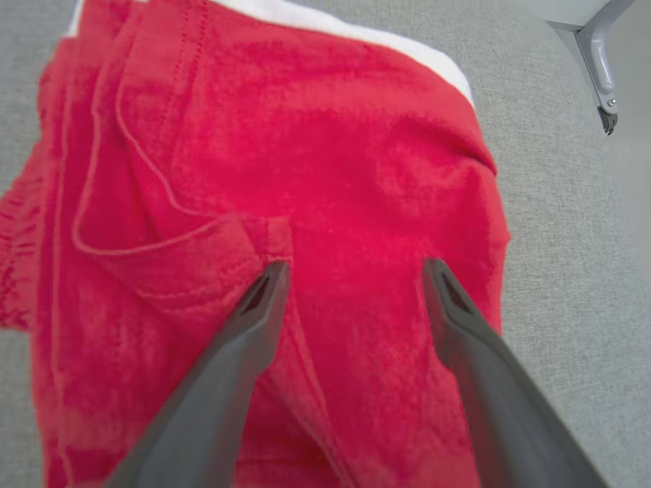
<question>How far is the spot at (644, 459) to the red garment at (287, 169)? (in centimetres) No need to be exact.</question>
<answer>23</answer>
<question>How far is the spot at (631, 376) to the spot at (569, 166)? (in centimetres) No need to be exact.</question>
<answer>12</answer>
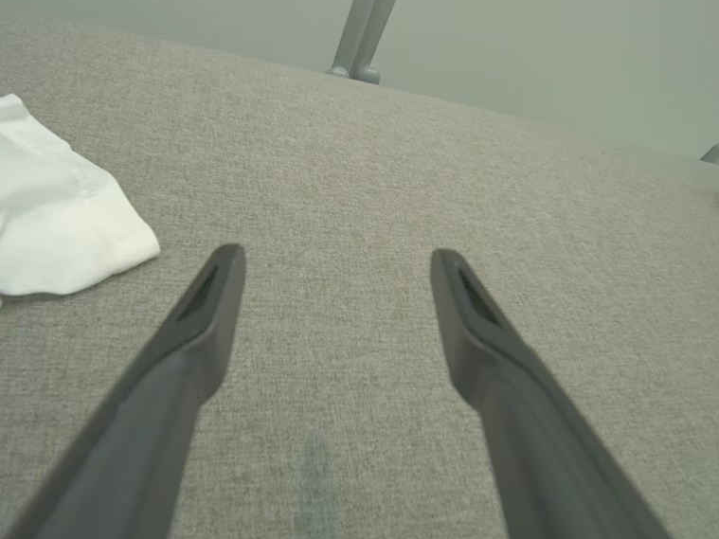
<question>How far is the spot at (293, 424) to the spot at (672, 309)? (in centimetres) No need to be exact.</question>
<answer>24</answer>
<question>How far is the spot at (388, 513) to the spot at (303, 273)? (in centimetres) No need to be exact.</question>
<answer>9</answer>
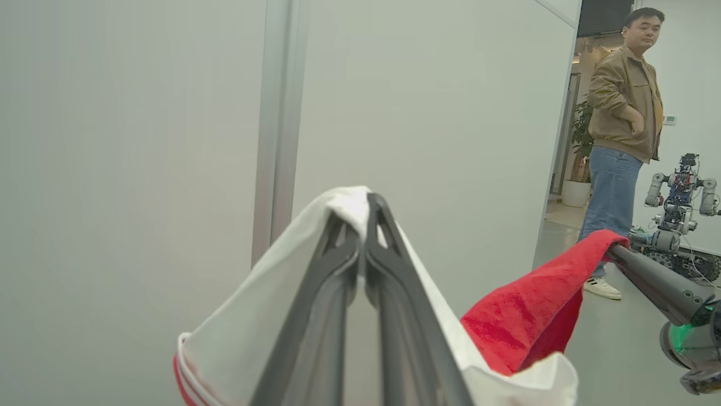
<question>How far is the spot at (106, 271) to the spot at (18, 79)? (in centimetres) No need to be exact.</question>
<answer>24</answer>
<question>How far is the spot at (420, 48) to the spot at (382, 248)? (in centimetres) No need to be exact.</question>
<answer>68</answer>
